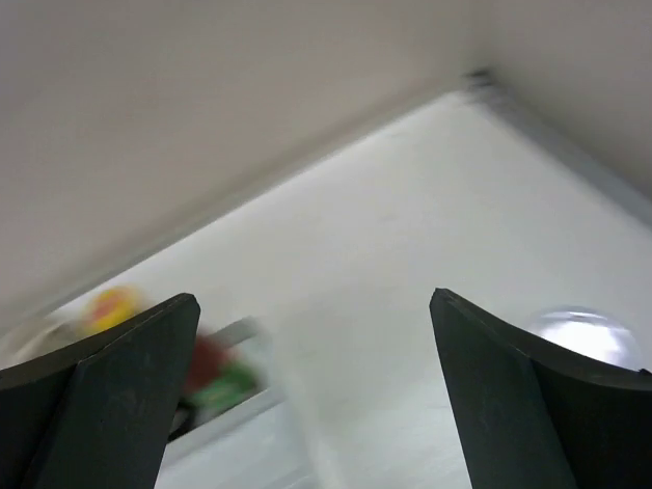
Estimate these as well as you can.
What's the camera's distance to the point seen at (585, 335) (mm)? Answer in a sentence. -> The depth is 342 mm.
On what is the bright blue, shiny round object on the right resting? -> A white surface; the object is silvery, not blue.
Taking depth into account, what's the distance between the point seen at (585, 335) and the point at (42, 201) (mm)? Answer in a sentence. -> I'd say 578 mm.
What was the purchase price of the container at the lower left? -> The price of the container cannot be determined from the photo.
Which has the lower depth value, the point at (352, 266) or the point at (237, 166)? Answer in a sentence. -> The nearer one is the point at (352, 266).
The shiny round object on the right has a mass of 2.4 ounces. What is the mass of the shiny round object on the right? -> The shiny round object on the right has a mass of 2.4 ounces.
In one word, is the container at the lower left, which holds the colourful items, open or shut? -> Open
